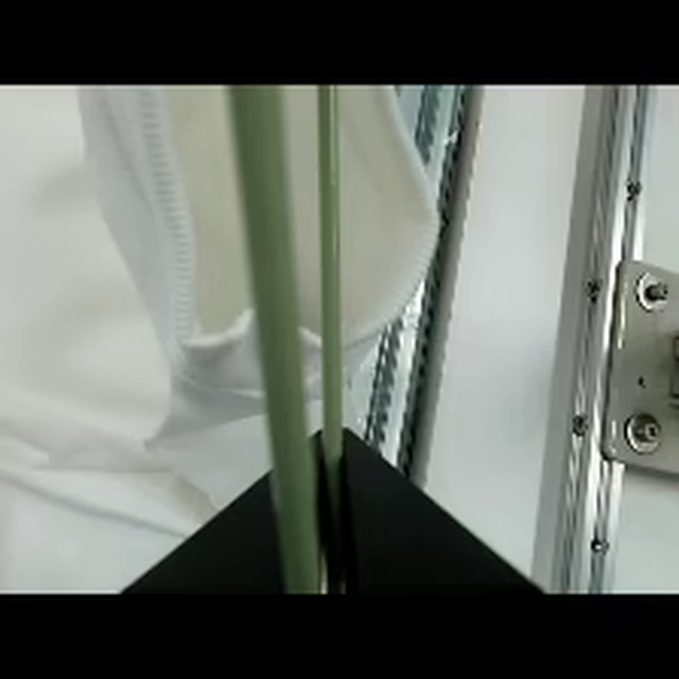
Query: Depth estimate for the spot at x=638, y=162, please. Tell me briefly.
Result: The spot at x=638, y=162 is at a depth of 0.379 m.
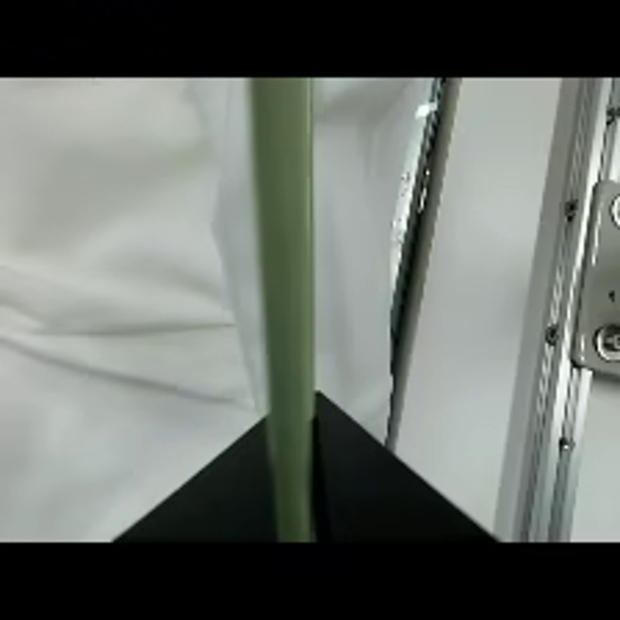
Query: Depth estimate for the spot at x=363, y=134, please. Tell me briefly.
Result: The spot at x=363, y=134 is at a depth of 0.331 m.
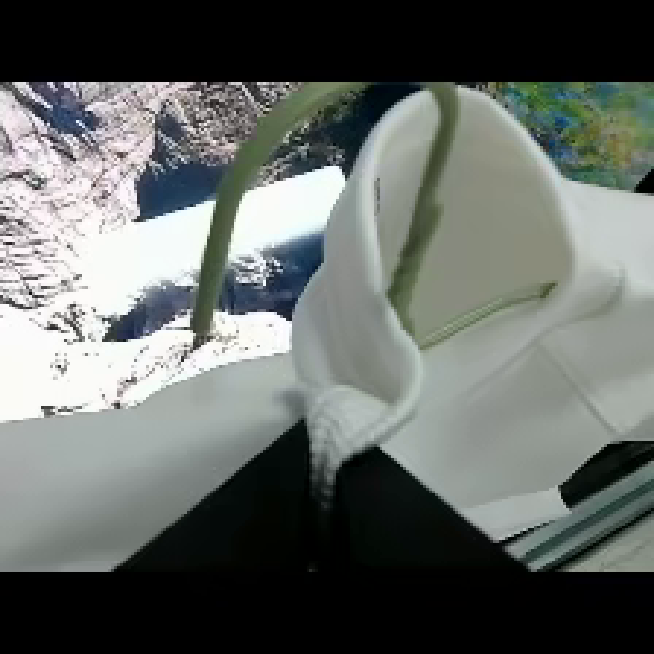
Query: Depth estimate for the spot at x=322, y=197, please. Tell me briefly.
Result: The spot at x=322, y=197 is at a depth of 0.603 m.
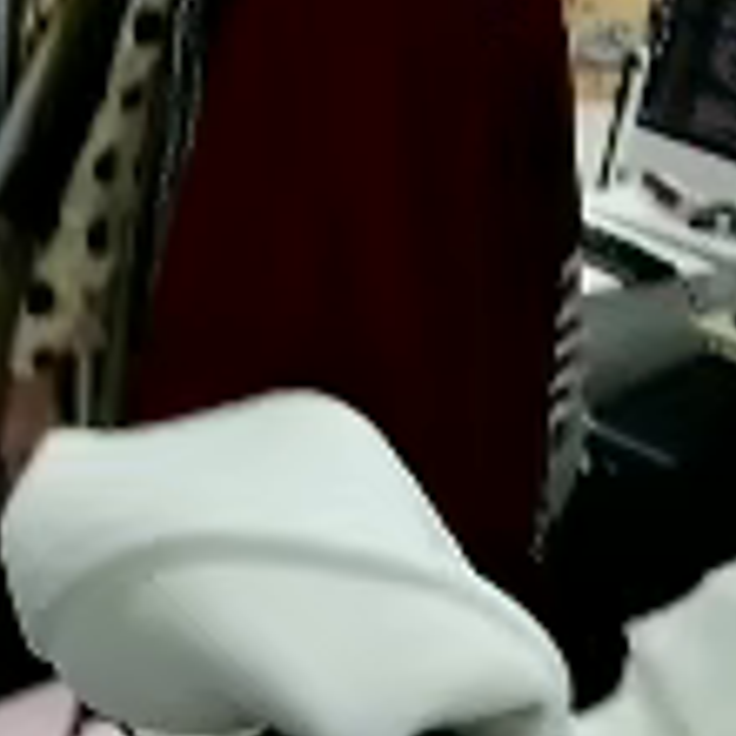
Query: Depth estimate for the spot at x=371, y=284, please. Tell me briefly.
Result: The spot at x=371, y=284 is at a depth of 1.290 m.
